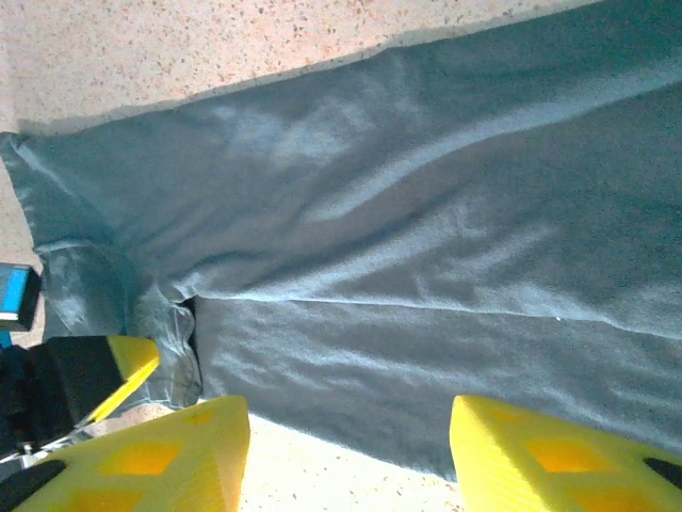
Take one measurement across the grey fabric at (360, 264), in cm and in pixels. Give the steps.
Physical size ≈ 22.9 cm
Opposite edges: (340, 69), (380, 457)
Size in the image = √((380 − 340)² + (457 − 69)²) = 390 px
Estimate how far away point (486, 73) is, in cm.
18.1
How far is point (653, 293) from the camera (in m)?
0.165
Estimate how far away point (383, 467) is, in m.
0.262
